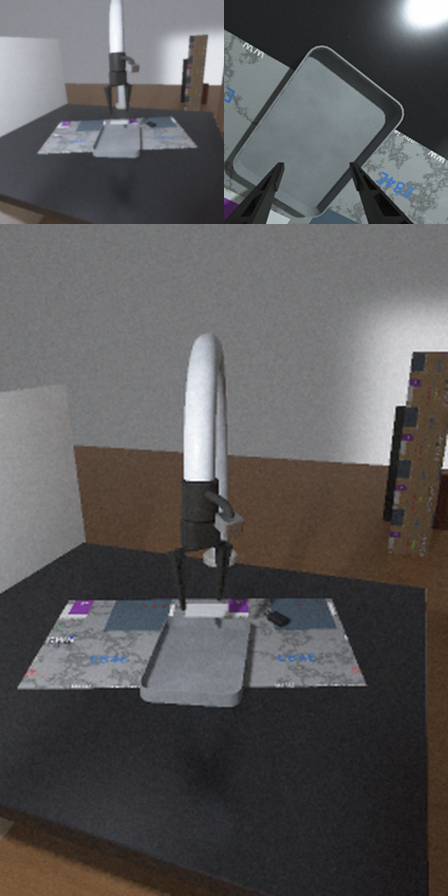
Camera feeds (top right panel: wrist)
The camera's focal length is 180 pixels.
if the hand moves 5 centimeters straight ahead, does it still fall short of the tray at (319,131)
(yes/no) Yes
